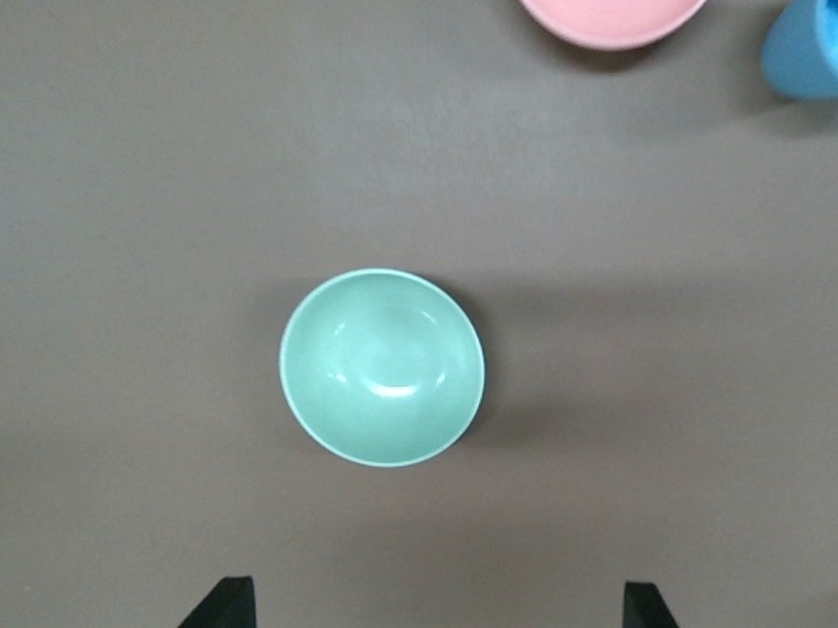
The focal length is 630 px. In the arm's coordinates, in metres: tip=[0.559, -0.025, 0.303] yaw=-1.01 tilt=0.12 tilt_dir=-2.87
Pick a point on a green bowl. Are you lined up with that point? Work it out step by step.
Green bowl: at (382, 364)
Spot straight below the gripper: (479, 365)
Gap right in the picture ≈ -0.073 m
Gap up in the picture ≈ -0.009 m
Picture right, in the arm's axes = (cos(yaw), sin(yaw)) = (cos(-1.01), sin(-1.01)) = (0.532, -0.847)
Picture up, in the arm's axes = (-sin(yaw), cos(yaw)) = (0.847, 0.532)
Move = gap right · picture right + gap up · picture up = -0.073 · (0.532, -0.847) + (-0.009) · (0.847, 0.532) = (-0.046, 0.057) m
Goal = tip + move = (0.559, -0.025) + (-0.046, 0.057) = (0.513, 0.032) m
Distance to move = √((-0.046)² + 0.057²) = 0.073 m
Lined up (within 0.02 m)? 0.073 ≥ 0.02, so no
